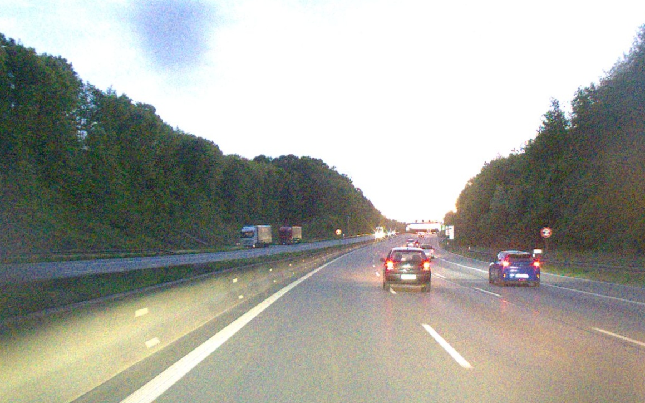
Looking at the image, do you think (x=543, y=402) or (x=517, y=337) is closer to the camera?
(x=543, y=402)

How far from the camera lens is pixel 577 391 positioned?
32.0ft

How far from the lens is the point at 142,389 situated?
31.2 feet

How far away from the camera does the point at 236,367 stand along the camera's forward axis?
11340 millimetres

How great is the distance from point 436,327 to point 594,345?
3613mm

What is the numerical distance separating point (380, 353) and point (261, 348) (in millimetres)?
1772

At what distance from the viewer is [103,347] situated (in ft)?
33.8

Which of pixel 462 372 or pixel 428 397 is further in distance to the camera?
pixel 462 372

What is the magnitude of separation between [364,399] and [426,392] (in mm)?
812

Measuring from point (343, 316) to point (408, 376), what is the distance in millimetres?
8633

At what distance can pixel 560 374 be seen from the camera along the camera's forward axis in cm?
1103

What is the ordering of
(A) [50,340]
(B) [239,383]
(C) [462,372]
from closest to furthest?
(A) [50,340]
(B) [239,383]
(C) [462,372]

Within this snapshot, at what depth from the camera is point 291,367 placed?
11.3 meters

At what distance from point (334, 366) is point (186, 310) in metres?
4.92

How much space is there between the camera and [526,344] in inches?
563

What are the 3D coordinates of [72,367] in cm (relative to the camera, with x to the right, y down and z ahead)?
(-250, 158, 904)

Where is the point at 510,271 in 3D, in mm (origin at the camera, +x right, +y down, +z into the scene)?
(7548, 2676, 35672)

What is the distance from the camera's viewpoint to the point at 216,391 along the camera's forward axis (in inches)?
377

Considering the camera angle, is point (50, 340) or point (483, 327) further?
point (483, 327)

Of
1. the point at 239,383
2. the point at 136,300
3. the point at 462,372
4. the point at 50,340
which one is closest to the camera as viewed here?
the point at 50,340

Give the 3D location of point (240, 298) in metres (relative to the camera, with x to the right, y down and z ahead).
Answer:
(-2.06, 2.32, 22.61)

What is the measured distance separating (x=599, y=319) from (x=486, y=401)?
38.4ft

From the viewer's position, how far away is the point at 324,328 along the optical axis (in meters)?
16.7
